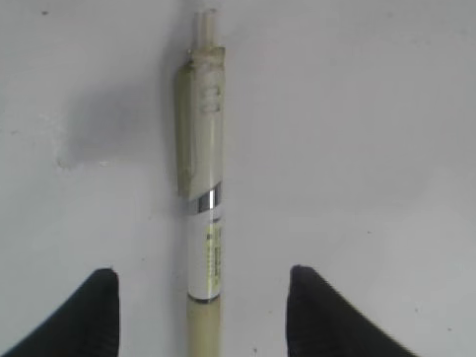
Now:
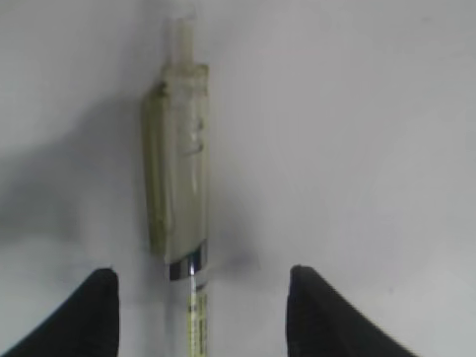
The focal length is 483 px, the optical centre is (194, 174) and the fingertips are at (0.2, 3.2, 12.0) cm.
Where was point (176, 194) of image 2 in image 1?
[198, 145]
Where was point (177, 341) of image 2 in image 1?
[197, 264]
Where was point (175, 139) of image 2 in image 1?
[199, 102]
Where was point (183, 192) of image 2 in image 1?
[204, 143]
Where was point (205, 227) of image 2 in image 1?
[221, 171]
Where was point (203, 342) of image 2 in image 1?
[218, 266]
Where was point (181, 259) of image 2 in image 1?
[202, 196]
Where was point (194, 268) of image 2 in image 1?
[212, 203]
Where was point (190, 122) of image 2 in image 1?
[210, 89]
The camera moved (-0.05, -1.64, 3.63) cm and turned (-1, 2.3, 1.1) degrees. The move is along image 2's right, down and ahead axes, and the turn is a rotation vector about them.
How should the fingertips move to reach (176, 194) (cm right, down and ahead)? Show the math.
Same point in image 1: (198, 145)
Lens distortion: small
With the camera's turn undone = (198, 145) rotated by (1, -2.3, -1.1) degrees = (178, 137)
Shift in y = 137 - 194 = -57 px
Pixels from centre = 137 - 174 = -37 px
Depth = (focal length * move down - pixels from centre * move ahead) / shift = (483 * (-1.64) - (-37) * 3.63) / (-57) = (-792.12 - (-134.31)) / (-57) = -657.81 / (-57) = 11.5 cm
Right of the camera = (x - centre x) * depth / focal length = (176 - 194) * 11.5 / 483 = -0.4 cm
Down from the camera = (y - centre y) * depth / focal length = (194 - 174) * 11.5 / 483 = 0.5 cm
Offset = (right, down, depth) - fingertips = (-0.4, 0.5, 11.5) - (0.2, 3.2, 12.0) = (-0.6, -2.7, -0.5) cm
Between the fingers? no
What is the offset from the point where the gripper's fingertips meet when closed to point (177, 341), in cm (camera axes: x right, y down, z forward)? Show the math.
Same point in image 1: (197, 264)
Lens distortion: small
With the camera's turn undone = (197, 264) rotated by (1, -2.3, -1.1) degrees = (179, 255)
Shift in y = 255 - 341 = -86 px
Pixels from centre = 255 - 174 = 81 px
Depth = (focal length * move down - pixels from centre * move ahead) / shift = (483 * (-1.64) - 81 * 3.63) / (-86) = (-792.12 - 294.03) / (-86) = -1086.15 / (-86) = 12.6 cm
Right of the camera = (x - centre x) * depth / focal length = (177 - 194) * 12.6 / 483 = -0.4 cm
Down from the camera = (y - centre y) * depth / focal length = (341 - 174) * 12.6 / 483 = 4.4 cm
Offset = (right, down, depth) - fingertips = (-0.4, 4.4, 12.6) - (0.2, 3.2, 12.0) = (-0.6, 1.2, 0.6) cm
Between the fingers? maybe
